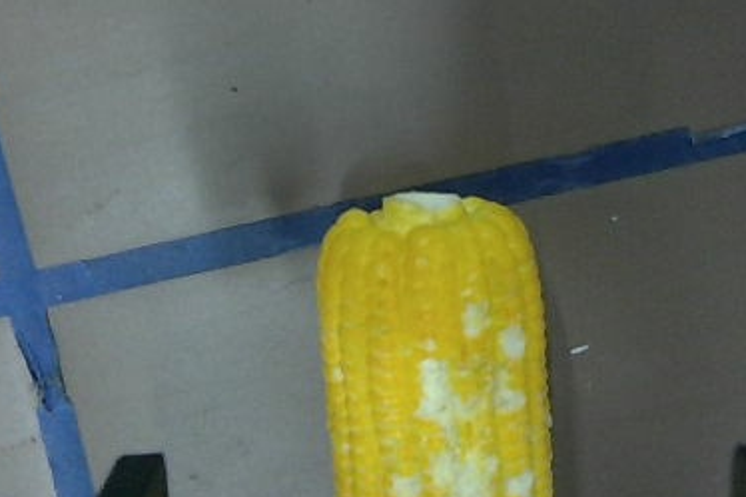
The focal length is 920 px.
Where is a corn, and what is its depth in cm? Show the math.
Pixel: (433, 346)
Endpoints: (328, 414), (547, 400)
Size in the image = √((547 − 328)² + (414 − 400)²) = 219 px
Physical size ≈ 4.8 cm
Depth = focal length × physical size ÷ size in the image = 920 × 4.8 ÷ 219 = 20.2 cm
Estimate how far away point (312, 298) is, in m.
0.238
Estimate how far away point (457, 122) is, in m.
0.233
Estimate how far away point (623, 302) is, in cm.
23.9
